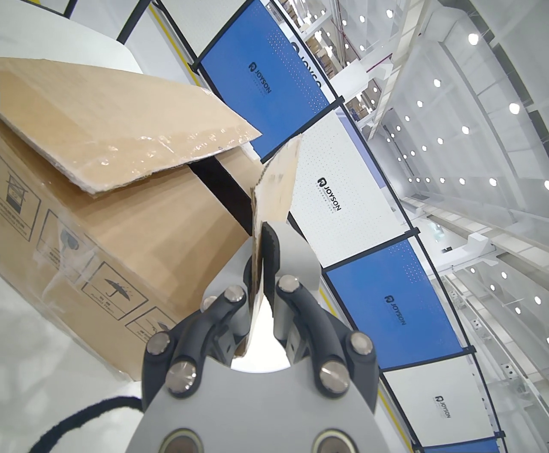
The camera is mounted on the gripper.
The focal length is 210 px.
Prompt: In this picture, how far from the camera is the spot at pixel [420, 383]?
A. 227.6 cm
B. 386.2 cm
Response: A

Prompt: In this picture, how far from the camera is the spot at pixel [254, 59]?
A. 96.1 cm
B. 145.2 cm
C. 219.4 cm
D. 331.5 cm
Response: C

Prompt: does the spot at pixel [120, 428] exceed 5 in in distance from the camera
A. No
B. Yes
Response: B

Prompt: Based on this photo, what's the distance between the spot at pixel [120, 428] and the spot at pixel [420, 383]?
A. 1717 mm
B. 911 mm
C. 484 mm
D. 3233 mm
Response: D

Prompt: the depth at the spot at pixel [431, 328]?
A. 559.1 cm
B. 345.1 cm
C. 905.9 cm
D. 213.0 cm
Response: D

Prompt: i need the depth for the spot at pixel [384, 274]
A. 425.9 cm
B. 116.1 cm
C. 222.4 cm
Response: C

